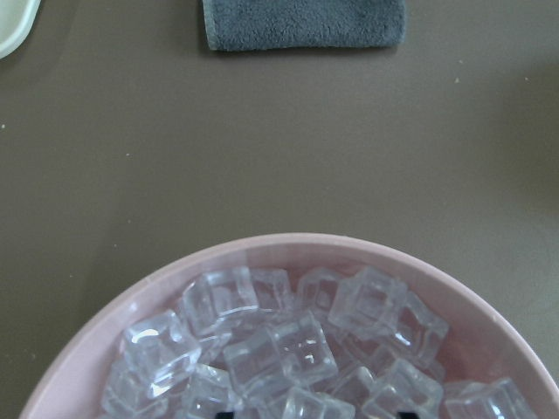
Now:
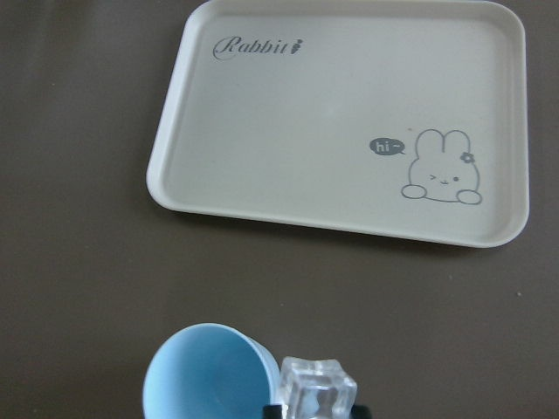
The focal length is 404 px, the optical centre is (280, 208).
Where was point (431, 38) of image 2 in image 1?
out of view
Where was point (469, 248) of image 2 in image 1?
out of view
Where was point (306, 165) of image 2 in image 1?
out of view
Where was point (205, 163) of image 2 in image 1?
out of view
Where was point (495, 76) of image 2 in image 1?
out of view
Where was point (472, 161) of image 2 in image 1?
out of view
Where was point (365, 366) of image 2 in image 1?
out of view
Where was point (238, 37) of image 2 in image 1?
out of view
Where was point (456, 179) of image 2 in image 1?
out of view
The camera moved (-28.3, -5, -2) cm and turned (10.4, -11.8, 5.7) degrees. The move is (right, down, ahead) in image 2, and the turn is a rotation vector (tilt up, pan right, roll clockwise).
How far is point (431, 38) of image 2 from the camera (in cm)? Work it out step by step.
Match in image 1: out of view, so can't triangulate
Estimated depth ~ 36.1 cm
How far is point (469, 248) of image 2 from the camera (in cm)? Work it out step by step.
Match in image 1: out of view, so can't triangulate
Estimated depth ~ 30.4 cm
